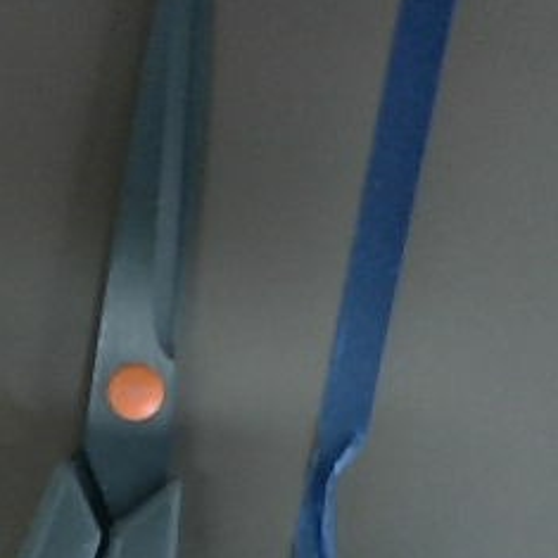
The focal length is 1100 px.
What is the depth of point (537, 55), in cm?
19.8
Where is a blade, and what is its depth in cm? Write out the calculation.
Location: (134, 392)
Edge pixels: (120, 209), (191, 217)
Size in pixels = √((191 − 120)² + (217 − 209)²) = 71 px
Real size ≈ 1.3 cm
Depth = focal length × real size ÷ size in pixels = 1100 × 1.3 ÷ 71 = 20.1 cm
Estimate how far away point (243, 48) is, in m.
0.191
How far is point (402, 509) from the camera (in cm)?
21.3
